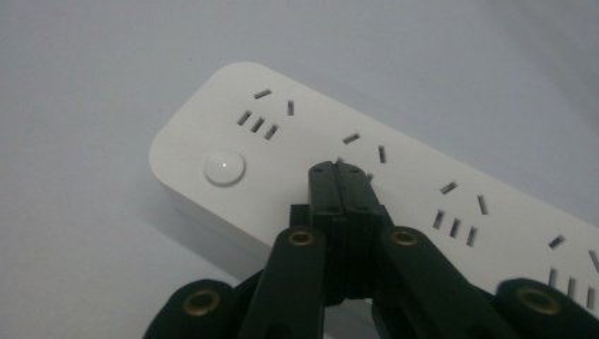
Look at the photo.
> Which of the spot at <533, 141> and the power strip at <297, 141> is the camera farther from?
the spot at <533, 141>
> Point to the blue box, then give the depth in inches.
blue box not visible
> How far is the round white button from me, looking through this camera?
approx. 4.4 inches
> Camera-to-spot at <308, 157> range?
approx. 4.7 inches
